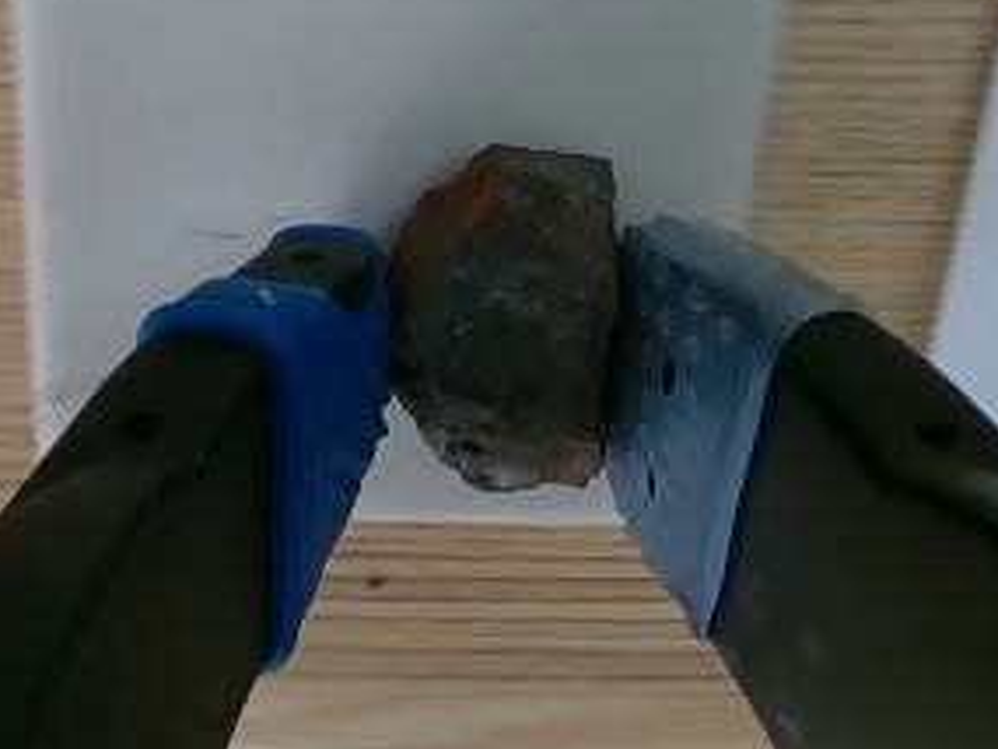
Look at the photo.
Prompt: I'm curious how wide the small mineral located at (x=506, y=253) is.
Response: 2.0 cm

